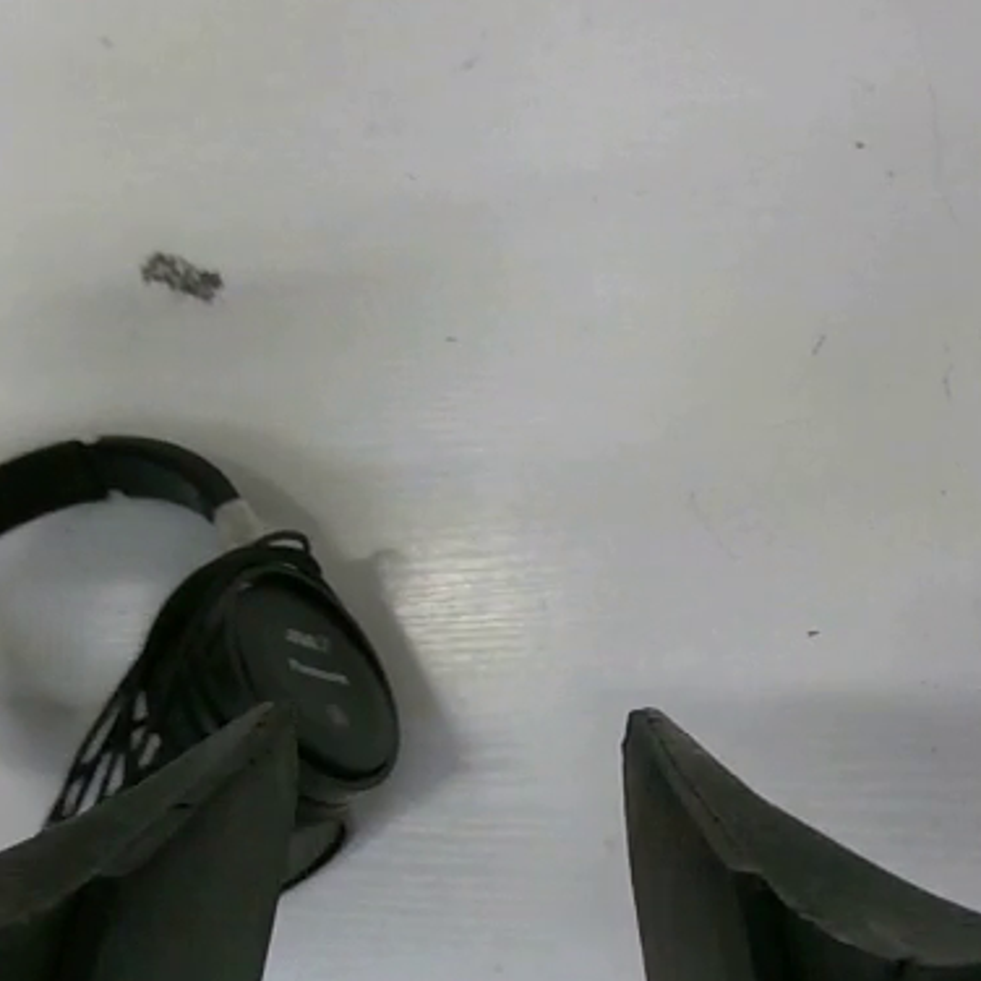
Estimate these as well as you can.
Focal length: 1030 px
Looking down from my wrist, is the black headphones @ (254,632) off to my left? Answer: yep
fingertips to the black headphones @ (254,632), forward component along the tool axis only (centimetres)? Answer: 7.5 centimetres forward.
